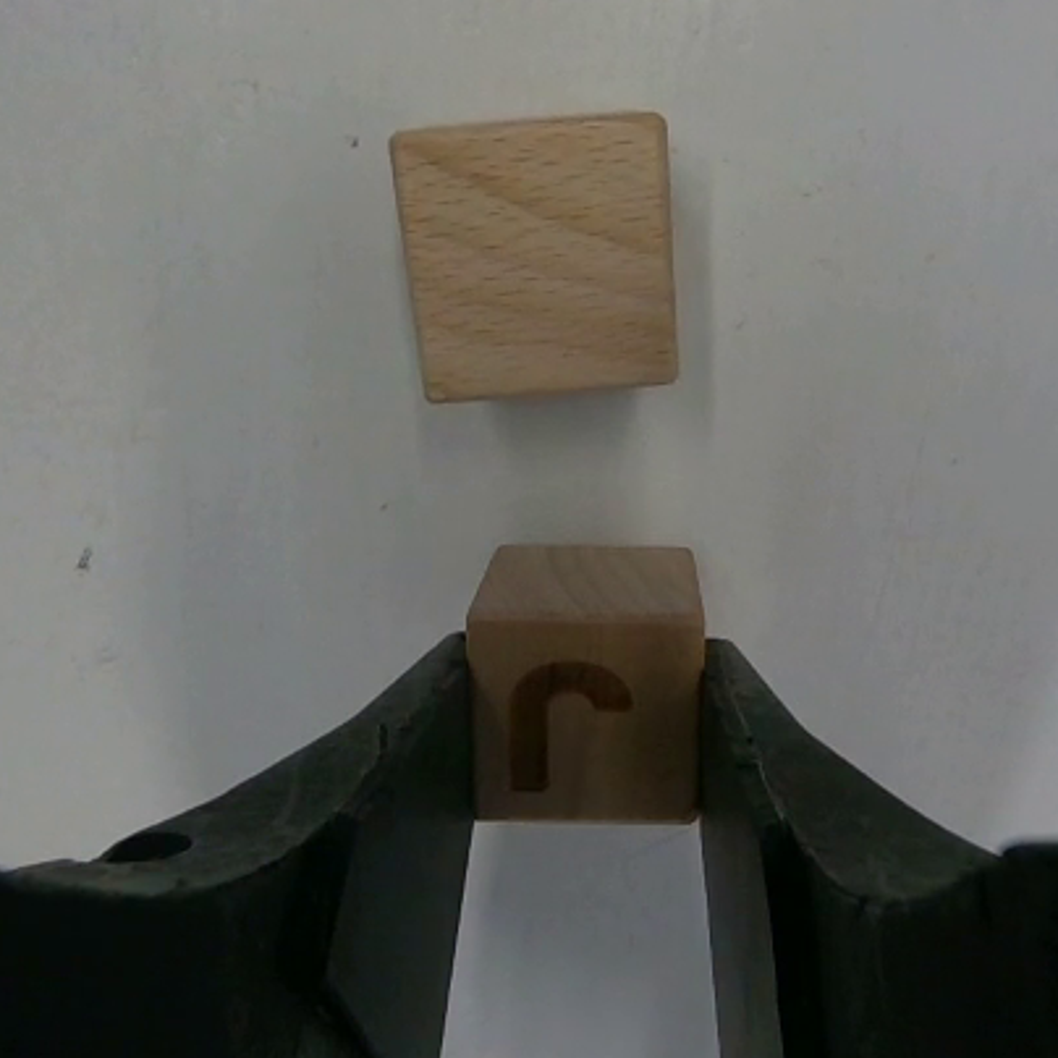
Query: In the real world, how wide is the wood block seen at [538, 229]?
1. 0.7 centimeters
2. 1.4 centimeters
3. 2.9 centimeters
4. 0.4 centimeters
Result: 3
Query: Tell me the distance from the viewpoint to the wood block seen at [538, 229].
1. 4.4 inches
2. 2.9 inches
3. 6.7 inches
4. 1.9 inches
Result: 1
